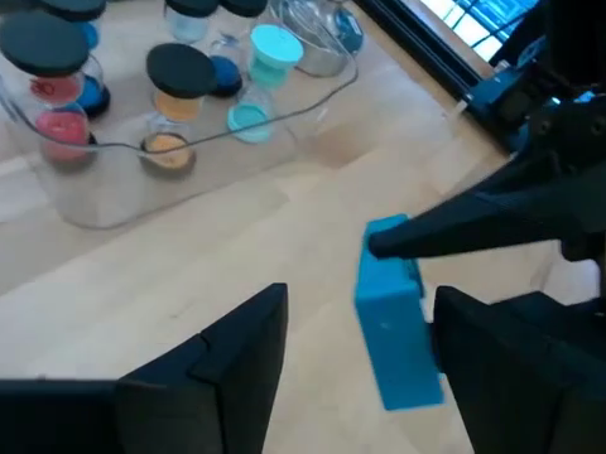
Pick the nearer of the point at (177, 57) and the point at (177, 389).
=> The point at (177, 57) and the point at (177, 389) differ in depth, and the closer of them is the point at (177, 389).
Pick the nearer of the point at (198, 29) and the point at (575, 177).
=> The point at (198, 29) and the point at (575, 177) differ in depth, and the closer of them is the point at (575, 177).
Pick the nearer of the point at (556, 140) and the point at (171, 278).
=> The point at (556, 140) and the point at (171, 278) differ in depth, and the closer of them is the point at (556, 140).
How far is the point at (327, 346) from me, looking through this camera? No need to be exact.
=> The z-distance from the camera to the point at (327, 346) is 33 cm.
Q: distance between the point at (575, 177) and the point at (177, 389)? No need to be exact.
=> Measured in 3D, the distance from the point at (575, 177) to the point at (177, 389) is 11 cm.
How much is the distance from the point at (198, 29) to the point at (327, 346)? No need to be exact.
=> A string stretched from the point at (198, 29) to the point at (327, 346) would measure 28 cm.
